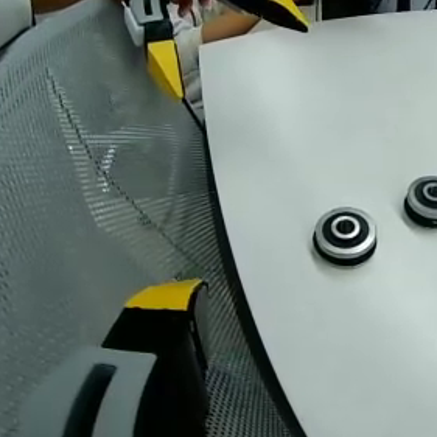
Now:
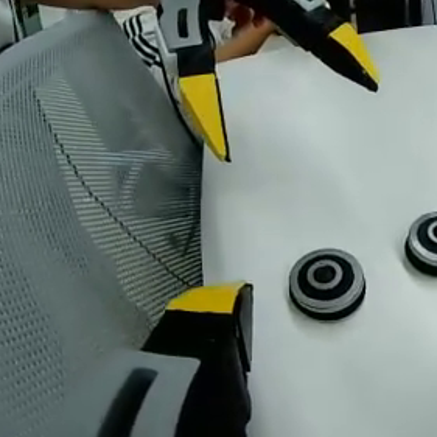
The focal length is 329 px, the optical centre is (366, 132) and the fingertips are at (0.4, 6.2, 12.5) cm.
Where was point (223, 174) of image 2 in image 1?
[226, 147]
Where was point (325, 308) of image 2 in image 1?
[347, 255]
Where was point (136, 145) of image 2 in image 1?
[145, 122]
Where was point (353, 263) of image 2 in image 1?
[367, 218]
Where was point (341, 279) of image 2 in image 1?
[359, 230]
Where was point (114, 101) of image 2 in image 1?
[123, 82]
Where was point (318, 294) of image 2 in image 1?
[341, 243]
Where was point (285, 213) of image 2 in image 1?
[281, 175]
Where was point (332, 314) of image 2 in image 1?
[352, 260]
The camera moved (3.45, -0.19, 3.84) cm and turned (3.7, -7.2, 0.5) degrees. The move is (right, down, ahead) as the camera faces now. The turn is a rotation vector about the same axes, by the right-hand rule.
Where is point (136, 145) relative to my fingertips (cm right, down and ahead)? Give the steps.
Match in image 1: (145, 122)
Lens distortion: too large to triangulate
Depth ≈ 23.4 cm
Right of the camera ≈ -19.9 cm
Down from the camera ≈ 1.1 cm
Offset = (right, down, depth) − fingertips = (-19.9, 1.1, 23.4) − (0.4, 6.2, 12.5) = (-20.3, -5.1, 10.9) cm
Would the fingertips close on that exact spot? no
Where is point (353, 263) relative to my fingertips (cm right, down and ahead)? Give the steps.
Match in image 1: (367, 218)
Lens distortion: small
Without the rotation = (367, 218) rotated by (-3.7, 7.2, -0.5) degrees = (410, 242)
Disparity in x = 410 − 353 = 57 px
Pixels from centre = 410 − 366 = 44 px
Depth = (focal length × move right − pixels from centre × move ahead) / disparity = (329 × 3.45 − 44 × 3.84) / 57 = (1135.05 − 168.96) / 57 = 966.09 / 57 = 16.9 cm
Right of the camera ≈ -0.7 cm
Down from the camera ≈ 7.2 cm
Offset = (right, down, depth) − fingertips = (-0.7, 7.2, 16.9) − (0.4, 6.2, 12.5) = (-1.1, 1.0, 4.4) cm
Would the fingertips close on that exact spot? no
